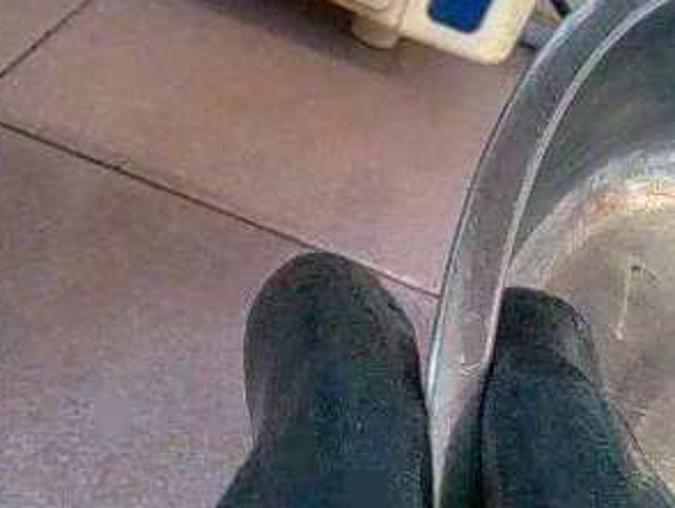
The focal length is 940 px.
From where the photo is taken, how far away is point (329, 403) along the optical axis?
7.1 centimetres

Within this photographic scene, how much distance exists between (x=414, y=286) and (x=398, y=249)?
1.5 centimetres

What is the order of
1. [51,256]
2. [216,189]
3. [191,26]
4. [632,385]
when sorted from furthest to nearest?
[191,26]
[216,189]
[51,256]
[632,385]

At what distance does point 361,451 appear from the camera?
6.6 cm

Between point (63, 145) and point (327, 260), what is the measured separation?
15.6 cm

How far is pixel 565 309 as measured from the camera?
0.284 ft

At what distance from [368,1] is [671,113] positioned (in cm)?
16.4

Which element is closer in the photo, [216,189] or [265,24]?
[216,189]

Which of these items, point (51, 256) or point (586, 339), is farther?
point (51, 256)

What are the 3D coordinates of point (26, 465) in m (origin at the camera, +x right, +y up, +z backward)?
(-0.053, -0.036, -0.158)

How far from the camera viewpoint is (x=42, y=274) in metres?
0.195

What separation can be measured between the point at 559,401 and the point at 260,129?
20.7 centimetres

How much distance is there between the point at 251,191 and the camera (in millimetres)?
243

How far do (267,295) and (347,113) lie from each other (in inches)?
8.10

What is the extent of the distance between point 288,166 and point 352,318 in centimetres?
17.9

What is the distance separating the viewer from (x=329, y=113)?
0.945 feet

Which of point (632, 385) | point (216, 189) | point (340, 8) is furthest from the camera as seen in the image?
point (340, 8)

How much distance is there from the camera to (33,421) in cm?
16.6

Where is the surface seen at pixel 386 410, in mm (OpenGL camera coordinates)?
(4, -12, -70)

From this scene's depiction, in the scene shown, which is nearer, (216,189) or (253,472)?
(253,472)

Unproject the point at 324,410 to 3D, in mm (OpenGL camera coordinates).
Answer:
(-1, -12, -71)

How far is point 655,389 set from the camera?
0.147 meters

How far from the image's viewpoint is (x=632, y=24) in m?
0.111
